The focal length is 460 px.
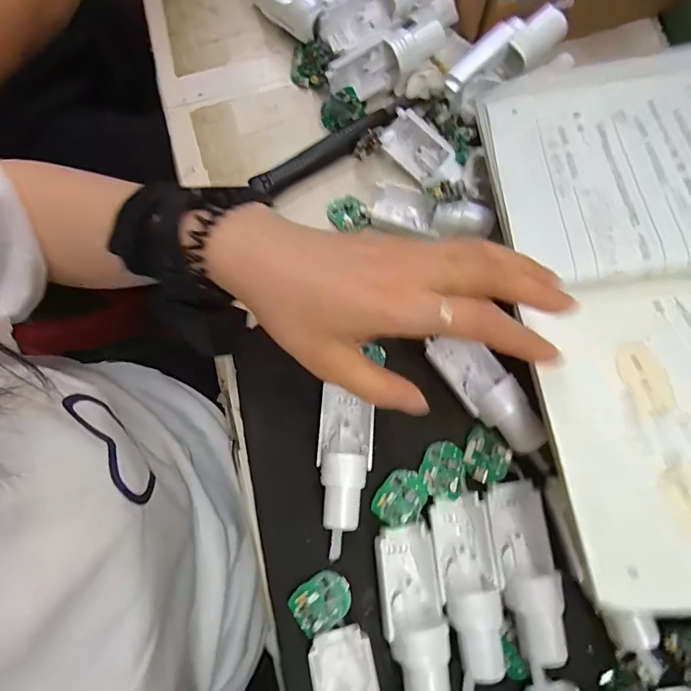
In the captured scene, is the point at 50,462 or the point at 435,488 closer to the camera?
the point at 50,462

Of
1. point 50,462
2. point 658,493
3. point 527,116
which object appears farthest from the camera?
point 527,116

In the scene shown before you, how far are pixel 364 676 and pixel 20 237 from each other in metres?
0.321

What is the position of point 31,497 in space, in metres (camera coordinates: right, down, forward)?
(-0.124, 0.060, 0.178)

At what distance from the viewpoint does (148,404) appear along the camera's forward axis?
37.2 centimetres

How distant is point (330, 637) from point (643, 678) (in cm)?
17.4

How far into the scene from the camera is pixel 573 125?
30.6 centimetres

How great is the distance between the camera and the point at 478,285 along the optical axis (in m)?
0.205

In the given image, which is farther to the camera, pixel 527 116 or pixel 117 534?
pixel 527 116

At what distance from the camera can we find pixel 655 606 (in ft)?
0.664

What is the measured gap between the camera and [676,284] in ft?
0.851

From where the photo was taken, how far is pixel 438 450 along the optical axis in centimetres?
30.7

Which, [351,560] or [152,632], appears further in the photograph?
[351,560]

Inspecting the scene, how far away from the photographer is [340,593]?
0.929 feet

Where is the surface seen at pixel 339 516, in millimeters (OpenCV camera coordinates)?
(-4, 99, 265)

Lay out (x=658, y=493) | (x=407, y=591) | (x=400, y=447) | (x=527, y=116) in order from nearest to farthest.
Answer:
(x=658, y=493) < (x=407, y=591) < (x=527, y=116) < (x=400, y=447)

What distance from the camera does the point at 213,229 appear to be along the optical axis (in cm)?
21.8

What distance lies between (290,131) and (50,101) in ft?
0.979

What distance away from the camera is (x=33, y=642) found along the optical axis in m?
0.169

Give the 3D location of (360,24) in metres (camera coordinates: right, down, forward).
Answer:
(0.012, -0.258, 0.368)

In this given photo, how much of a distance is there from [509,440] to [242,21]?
426 mm

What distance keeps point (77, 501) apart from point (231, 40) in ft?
1.341

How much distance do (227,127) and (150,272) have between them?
19.6 cm
